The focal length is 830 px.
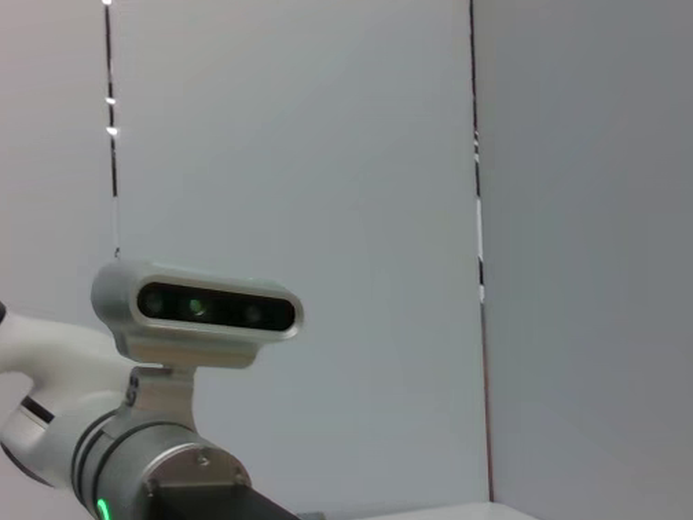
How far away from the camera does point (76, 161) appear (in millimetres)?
823

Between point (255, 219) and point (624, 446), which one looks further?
point (255, 219)

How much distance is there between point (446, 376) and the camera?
37.09 inches

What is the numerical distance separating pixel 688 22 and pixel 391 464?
0.54 m

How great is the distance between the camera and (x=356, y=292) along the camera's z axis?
0.91 metres

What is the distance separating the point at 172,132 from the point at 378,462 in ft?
1.36

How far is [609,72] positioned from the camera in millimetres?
753

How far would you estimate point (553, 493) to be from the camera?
847 millimetres

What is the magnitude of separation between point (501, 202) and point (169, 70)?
377 millimetres

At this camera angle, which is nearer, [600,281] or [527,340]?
[600,281]

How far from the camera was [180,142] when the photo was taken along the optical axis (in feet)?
2.81

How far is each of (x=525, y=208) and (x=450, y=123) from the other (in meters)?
0.14

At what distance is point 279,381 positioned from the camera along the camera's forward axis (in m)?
0.88

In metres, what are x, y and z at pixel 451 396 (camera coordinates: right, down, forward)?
(0.120, 0.156, 0.943)

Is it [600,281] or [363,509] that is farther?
[363,509]

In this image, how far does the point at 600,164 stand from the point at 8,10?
0.57 metres

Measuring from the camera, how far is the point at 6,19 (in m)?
0.81

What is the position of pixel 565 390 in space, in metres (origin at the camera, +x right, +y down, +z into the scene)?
(0.219, 0.130, 0.824)

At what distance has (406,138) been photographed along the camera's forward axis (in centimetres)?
93.3

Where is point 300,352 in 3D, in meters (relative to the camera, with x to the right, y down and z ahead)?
(-0.049, 0.100, 0.890)

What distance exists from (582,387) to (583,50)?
32.0 cm
